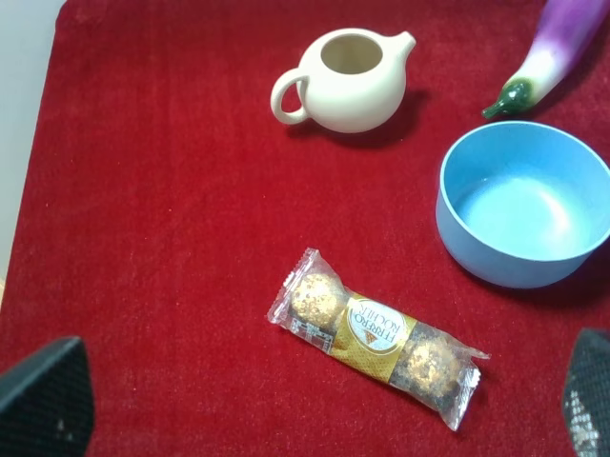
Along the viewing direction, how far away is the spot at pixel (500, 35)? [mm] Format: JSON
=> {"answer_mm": 543}
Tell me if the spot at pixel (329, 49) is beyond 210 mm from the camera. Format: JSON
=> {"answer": true}
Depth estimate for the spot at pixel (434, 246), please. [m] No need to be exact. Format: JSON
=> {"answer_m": 0.42}
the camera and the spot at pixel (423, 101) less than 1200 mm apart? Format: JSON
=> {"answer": true}
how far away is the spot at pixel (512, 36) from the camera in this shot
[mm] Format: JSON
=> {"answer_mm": 541}
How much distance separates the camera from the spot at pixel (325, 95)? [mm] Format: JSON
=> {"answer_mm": 443}
